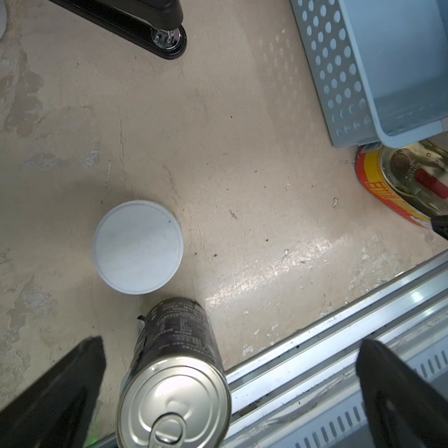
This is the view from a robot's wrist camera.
1. Teleop here, how wide is the slim white-lidded can so I can set the jaws? [cm] Tell me briefly.
The slim white-lidded can measures 6.4 cm across.
